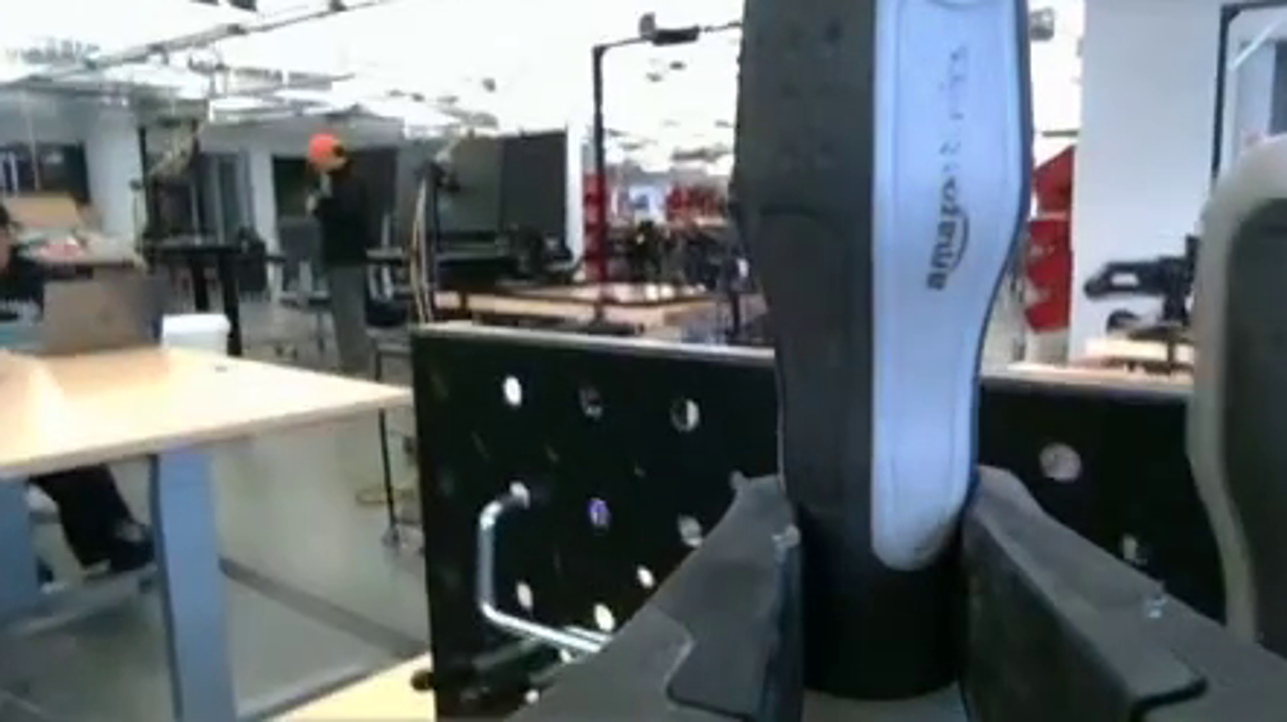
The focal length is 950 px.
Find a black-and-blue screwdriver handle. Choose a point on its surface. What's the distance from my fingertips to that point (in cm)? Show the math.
Where the fingertips would meet: at (862, 526), depth ≈ 10.9 cm
Black-and-blue screwdriver handle: at (880, 112), depth ≈ 8.2 cm
Ahead = object depth - fingertip depth = 8.2 - 10.9 = -2.7 cm
Right of the fingertips ≈ -0.1 cm
Down from the fingertips ≈ -4.1 cm
Straight-line distance = √(ahead² + right² + down²) = √((-2.7)² + (-0.1)² + (-4.1)²) = 4.9 cm
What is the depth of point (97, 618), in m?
2.609
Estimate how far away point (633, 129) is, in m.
4.321
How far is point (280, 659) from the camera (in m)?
2.369
